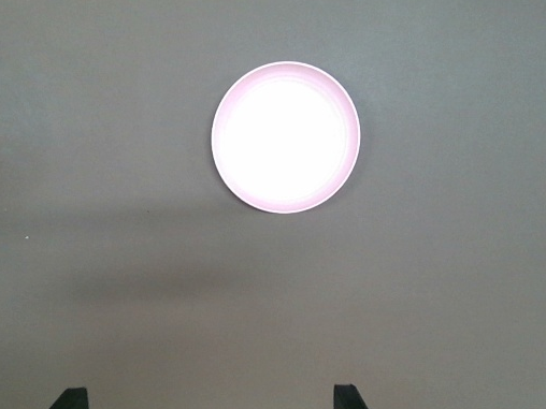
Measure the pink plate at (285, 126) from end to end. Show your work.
True size ≈ 19.6 cm
Edge pixels: (285, 62), (285, 213)
Size in the image = 213 - 62 = 151 px
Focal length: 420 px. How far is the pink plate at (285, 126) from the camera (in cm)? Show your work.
Distance = focal length · true size / size in the image = 420 · 19.6 / 151 = 54.5 cm
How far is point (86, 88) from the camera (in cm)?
56.9
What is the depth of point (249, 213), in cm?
59.9
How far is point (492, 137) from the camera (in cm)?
56.0
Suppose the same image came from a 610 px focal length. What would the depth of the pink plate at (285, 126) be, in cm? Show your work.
Distance = focal length · true size / size in the image = 610 · 19.6 / 151 = 79.2 cm
